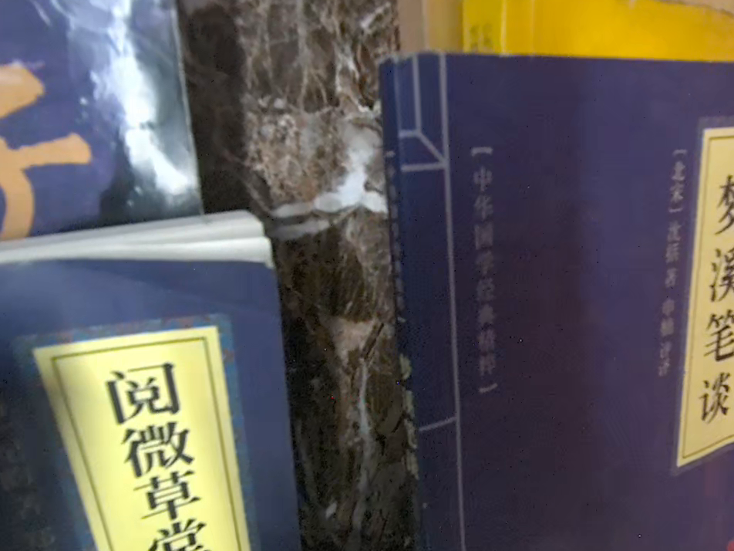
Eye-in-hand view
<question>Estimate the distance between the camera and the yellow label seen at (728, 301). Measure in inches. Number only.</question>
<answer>5.7</answer>
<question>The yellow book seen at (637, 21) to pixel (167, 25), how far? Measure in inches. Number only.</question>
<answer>4.2</answer>
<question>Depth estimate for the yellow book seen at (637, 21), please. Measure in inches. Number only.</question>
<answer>4.9</answer>
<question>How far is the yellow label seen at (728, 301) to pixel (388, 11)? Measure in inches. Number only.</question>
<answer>5.0</answer>
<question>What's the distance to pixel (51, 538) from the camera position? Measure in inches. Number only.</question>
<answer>4.3</answer>
